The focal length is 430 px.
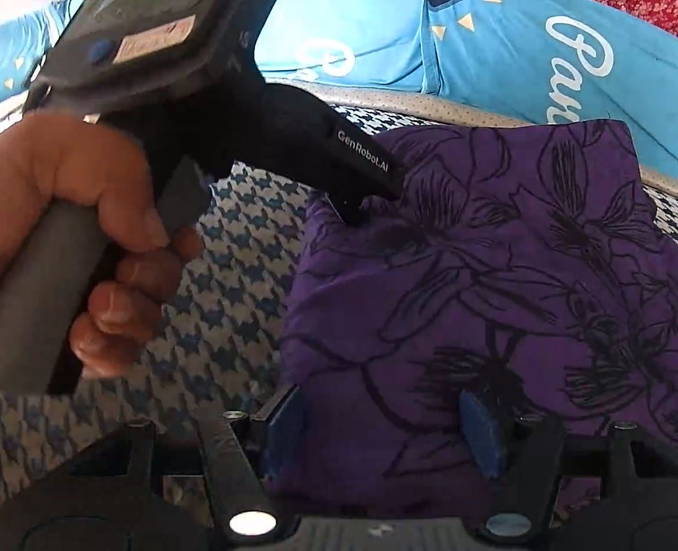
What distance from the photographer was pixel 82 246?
0.121 metres

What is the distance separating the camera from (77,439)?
0.522 ft

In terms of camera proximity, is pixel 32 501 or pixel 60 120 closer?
pixel 32 501

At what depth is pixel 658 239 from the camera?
8.69 inches

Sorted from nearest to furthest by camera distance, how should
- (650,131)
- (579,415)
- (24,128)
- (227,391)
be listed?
(24,128)
(579,415)
(227,391)
(650,131)

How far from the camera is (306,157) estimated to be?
18.5 cm

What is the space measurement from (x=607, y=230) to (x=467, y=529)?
235mm

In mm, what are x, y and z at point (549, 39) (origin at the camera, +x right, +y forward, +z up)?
(218, 377, 258)

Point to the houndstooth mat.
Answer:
(225, 297)

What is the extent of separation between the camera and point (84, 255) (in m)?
0.123

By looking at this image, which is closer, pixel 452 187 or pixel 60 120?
pixel 60 120

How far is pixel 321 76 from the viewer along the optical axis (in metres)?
0.488

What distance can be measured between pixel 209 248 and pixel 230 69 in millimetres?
139

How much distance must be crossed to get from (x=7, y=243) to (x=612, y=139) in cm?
32.6

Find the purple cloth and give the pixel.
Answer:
(523, 297)

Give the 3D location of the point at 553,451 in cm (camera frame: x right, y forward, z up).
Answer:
(4.1, 7.1, -3.4)

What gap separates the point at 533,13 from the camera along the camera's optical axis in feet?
1.223

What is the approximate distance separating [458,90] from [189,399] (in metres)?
0.413

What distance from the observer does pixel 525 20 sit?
379mm
